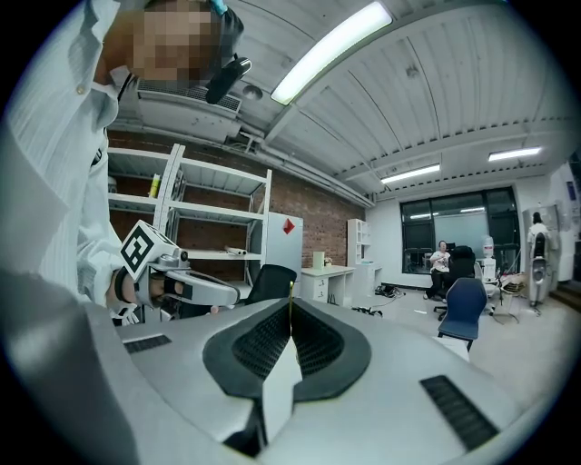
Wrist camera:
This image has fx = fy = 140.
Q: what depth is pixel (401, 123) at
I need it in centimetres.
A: 139.0 cm
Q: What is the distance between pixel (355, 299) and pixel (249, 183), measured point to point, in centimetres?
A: 307.6 cm
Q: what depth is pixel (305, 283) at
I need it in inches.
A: 81.2 in
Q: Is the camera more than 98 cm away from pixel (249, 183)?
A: yes
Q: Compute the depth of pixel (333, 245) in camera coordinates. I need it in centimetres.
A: 316.0 cm
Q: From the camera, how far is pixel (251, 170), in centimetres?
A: 209.3 cm
